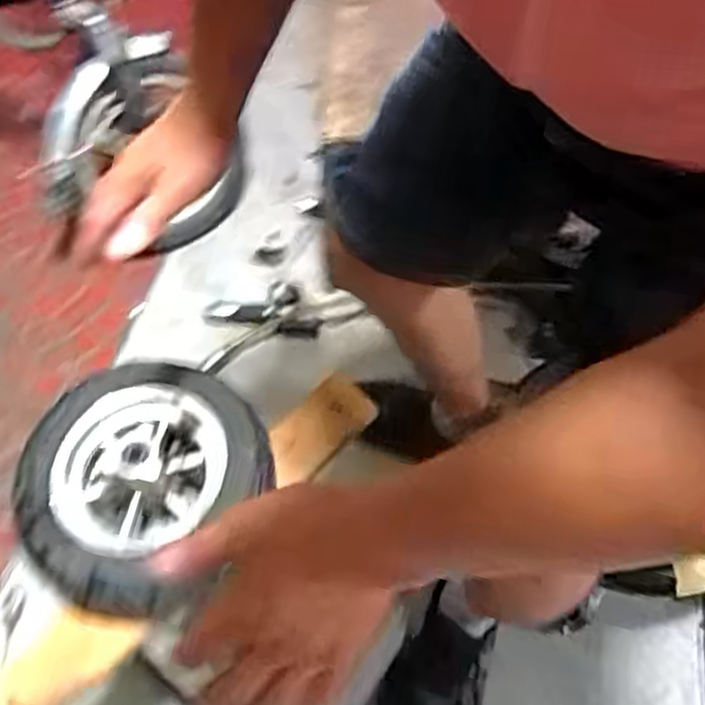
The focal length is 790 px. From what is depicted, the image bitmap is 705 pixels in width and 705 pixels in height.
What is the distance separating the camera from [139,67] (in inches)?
49.01

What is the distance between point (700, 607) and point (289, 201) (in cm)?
90.6

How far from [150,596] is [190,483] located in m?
0.167

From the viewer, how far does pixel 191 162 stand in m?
0.568

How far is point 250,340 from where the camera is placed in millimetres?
1296

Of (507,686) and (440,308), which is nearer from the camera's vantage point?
(440,308)

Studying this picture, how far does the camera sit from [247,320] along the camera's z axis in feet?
4.354

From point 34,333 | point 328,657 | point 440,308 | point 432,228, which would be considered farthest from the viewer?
point 34,333

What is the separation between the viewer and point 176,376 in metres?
0.825

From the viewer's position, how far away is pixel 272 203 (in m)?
1.459

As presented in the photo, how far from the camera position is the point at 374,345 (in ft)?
4.437

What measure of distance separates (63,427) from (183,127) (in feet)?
1.166

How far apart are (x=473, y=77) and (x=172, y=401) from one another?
42.6 centimetres

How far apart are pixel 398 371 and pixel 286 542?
0.886 m

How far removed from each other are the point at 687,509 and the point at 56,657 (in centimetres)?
63.7

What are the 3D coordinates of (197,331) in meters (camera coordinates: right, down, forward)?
(-0.261, -0.039, 1.330)

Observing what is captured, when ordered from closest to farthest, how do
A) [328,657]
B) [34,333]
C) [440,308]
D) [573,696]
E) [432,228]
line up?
[328,657]
[432,228]
[440,308]
[573,696]
[34,333]

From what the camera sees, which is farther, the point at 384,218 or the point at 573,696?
the point at 573,696

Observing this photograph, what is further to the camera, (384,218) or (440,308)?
(440,308)

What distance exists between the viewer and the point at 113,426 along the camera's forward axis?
808mm

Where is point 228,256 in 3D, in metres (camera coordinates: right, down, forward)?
(-0.227, -0.178, 1.422)

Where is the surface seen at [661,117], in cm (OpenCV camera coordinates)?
(15.0, -11.5, 37.9)

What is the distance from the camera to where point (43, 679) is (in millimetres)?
728
